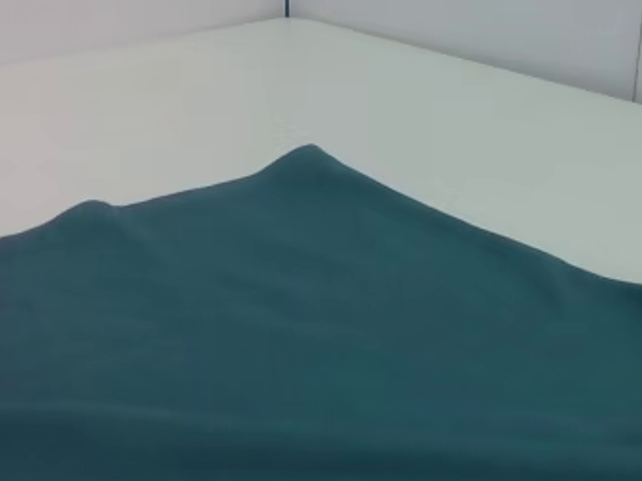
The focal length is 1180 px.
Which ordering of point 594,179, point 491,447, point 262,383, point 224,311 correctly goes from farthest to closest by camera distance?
point 594,179
point 224,311
point 262,383
point 491,447

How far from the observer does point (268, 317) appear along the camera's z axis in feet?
1.853

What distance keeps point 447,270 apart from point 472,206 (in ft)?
0.345

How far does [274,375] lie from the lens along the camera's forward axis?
51.4cm

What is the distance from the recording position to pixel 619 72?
3.062ft

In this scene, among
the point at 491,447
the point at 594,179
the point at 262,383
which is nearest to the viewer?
the point at 491,447

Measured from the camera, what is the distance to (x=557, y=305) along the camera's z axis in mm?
571

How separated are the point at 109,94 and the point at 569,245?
41.0 cm

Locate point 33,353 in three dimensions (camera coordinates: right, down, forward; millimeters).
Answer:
(-125, 50, 530)

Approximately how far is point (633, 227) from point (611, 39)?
0.297 m

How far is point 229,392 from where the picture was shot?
1.640 feet

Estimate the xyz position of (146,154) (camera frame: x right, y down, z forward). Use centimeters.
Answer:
(-11.4, -5.7, 79.1)

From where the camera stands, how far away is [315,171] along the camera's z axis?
733mm

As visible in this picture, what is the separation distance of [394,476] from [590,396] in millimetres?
104

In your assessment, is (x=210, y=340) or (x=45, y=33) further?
(x=45, y=33)

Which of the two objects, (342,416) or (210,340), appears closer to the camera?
(342,416)

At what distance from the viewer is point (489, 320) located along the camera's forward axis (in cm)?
55.9

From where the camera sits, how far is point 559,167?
30.57 inches

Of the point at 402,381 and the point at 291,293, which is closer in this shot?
the point at 402,381

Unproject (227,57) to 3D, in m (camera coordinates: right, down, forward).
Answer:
(-0.079, -0.157, 1.023)

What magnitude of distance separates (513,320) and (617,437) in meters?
0.108

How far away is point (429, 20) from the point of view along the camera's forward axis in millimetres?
1056

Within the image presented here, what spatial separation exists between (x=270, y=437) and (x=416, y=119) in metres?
0.457
